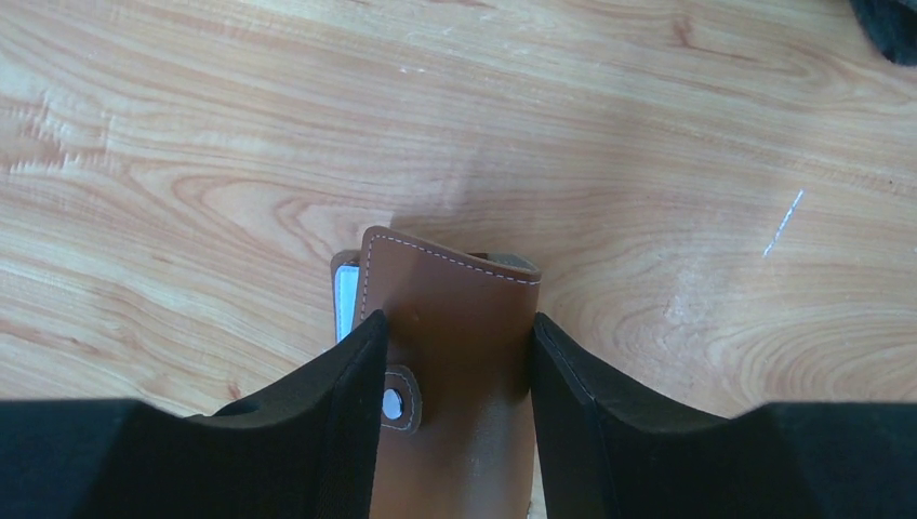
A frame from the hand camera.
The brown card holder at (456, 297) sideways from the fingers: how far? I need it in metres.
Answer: My estimate is 0.002 metres left.
